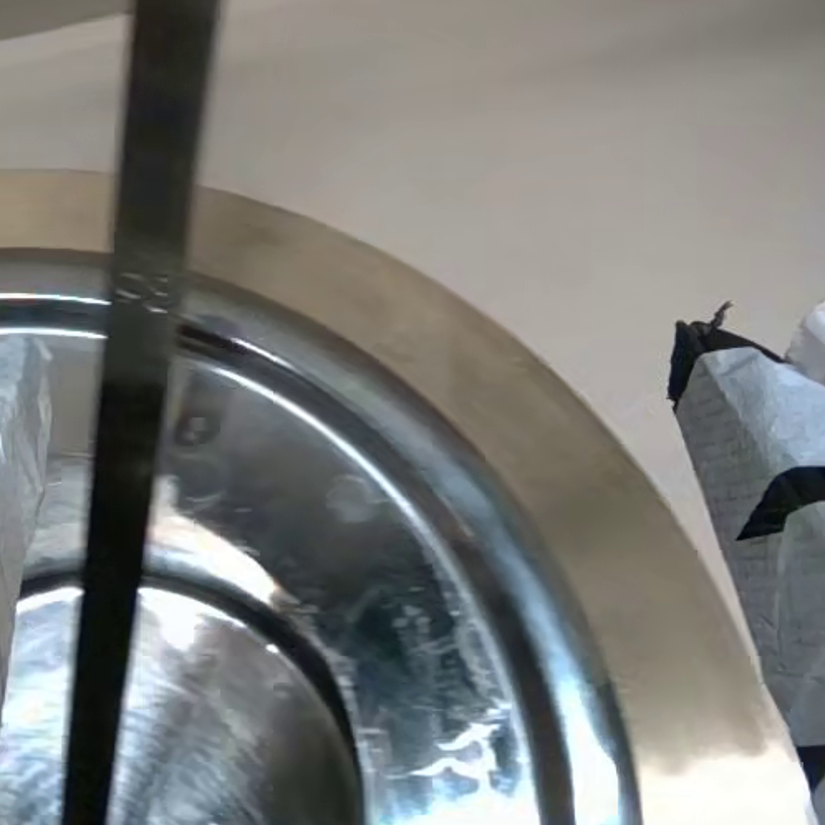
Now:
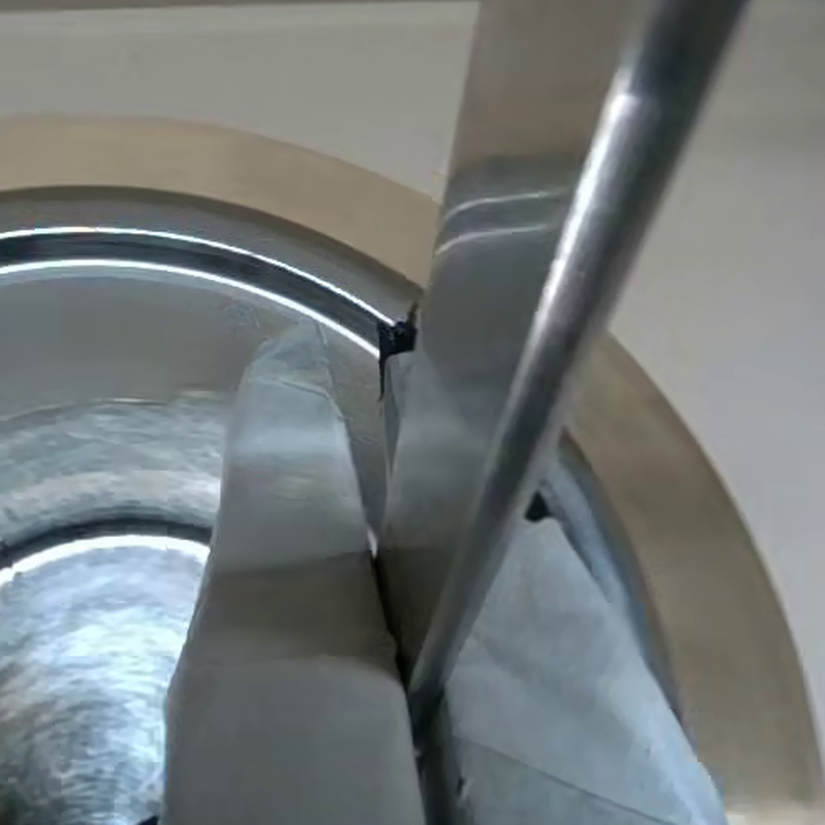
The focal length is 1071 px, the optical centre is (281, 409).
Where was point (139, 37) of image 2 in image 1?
out of view
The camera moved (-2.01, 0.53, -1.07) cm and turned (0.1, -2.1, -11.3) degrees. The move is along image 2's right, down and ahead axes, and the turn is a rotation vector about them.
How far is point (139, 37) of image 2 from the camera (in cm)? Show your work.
Match in image 1: out of view, so can't triangulate
Depth by eye ~ 29.2 cm
